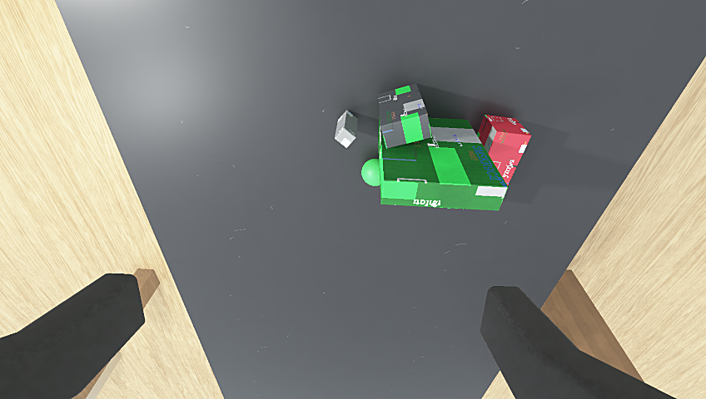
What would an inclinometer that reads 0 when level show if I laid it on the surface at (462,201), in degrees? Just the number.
0
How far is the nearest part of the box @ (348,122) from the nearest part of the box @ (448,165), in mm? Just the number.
29
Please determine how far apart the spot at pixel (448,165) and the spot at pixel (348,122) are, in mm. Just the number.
143
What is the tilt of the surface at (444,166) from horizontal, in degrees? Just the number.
90
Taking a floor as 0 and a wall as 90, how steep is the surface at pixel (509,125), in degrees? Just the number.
90
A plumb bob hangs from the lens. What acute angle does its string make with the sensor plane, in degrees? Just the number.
53
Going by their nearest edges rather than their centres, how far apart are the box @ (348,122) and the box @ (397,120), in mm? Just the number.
35
